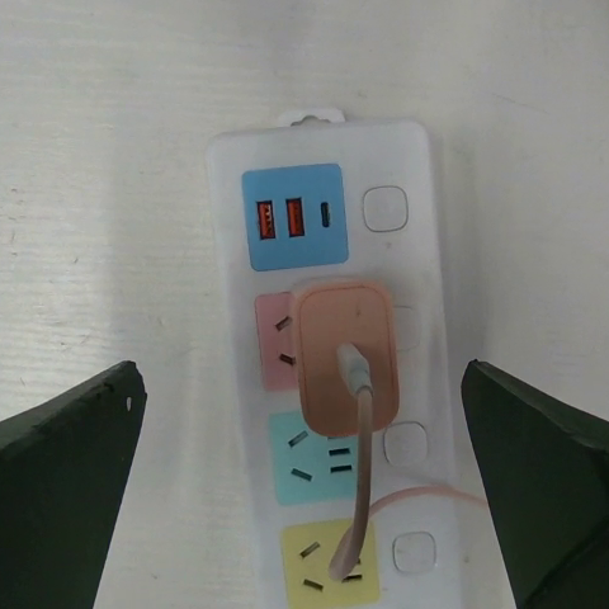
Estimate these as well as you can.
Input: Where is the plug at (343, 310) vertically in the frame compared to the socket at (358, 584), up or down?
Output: up
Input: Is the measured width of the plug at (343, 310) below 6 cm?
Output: yes
